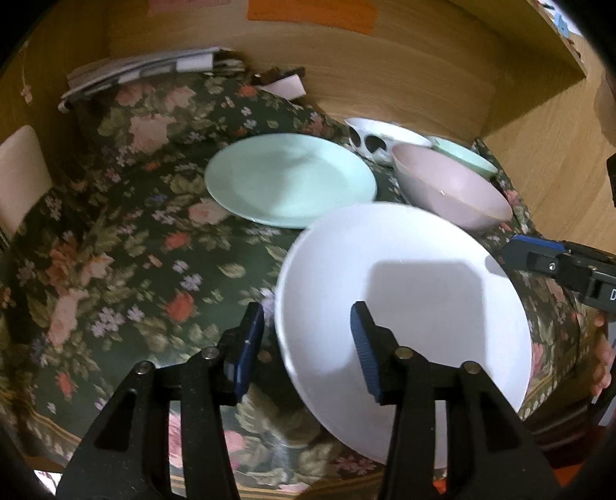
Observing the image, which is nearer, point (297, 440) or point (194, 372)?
point (194, 372)

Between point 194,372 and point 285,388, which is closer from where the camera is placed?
point 194,372

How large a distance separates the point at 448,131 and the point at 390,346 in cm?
49.7

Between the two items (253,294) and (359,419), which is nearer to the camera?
(359,419)

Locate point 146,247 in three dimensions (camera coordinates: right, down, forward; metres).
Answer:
(-0.131, -0.003, 0.161)

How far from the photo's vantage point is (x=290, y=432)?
0.094 meters

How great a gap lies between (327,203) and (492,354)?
19.6 cm

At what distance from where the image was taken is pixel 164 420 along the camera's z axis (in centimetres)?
5.0

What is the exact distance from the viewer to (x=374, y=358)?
7.5cm

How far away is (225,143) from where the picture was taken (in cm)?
27.6

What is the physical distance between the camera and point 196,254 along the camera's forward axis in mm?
165

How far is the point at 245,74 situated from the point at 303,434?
14.38 inches

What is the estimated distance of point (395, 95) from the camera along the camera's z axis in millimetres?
338

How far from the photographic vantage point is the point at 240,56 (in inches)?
10.42

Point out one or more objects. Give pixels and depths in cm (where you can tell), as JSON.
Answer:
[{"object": "pink bowl", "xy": [450, 189], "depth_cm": 26.0}, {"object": "small box", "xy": [285, 84], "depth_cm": 26.1}, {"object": "mint bowl", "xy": [462, 155]}, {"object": "white plate", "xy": [416, 303], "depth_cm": 14.8}, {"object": "mint plate", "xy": [289, 180], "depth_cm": 24.6}]

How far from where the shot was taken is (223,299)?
0.141 metres

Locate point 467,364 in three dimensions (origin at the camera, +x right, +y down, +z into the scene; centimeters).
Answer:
(5.7, 4.1, 6.3)

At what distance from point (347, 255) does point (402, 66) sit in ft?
1.231
